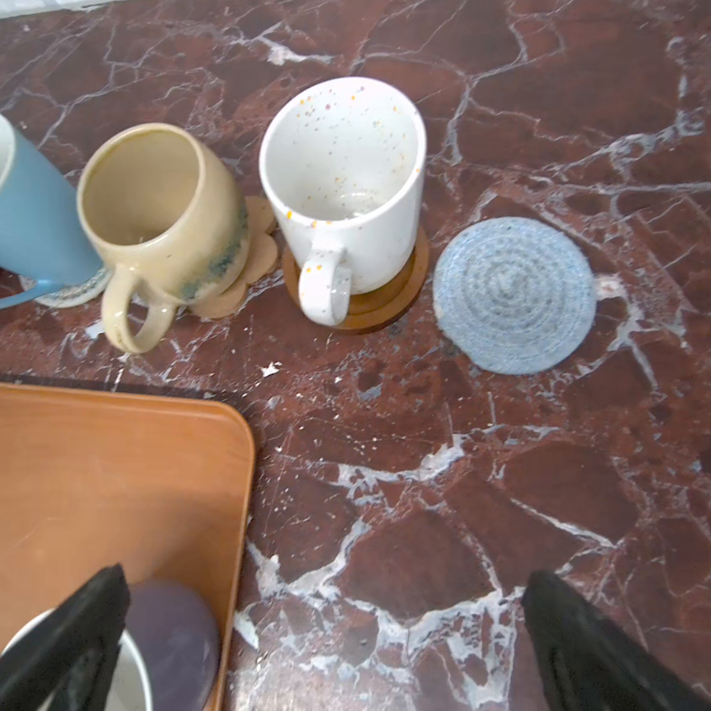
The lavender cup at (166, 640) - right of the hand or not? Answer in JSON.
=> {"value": false}
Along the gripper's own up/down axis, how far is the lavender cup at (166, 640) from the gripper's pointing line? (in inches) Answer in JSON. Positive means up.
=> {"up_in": -4.7}
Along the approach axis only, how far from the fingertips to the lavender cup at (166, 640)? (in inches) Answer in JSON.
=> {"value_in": 2.3}
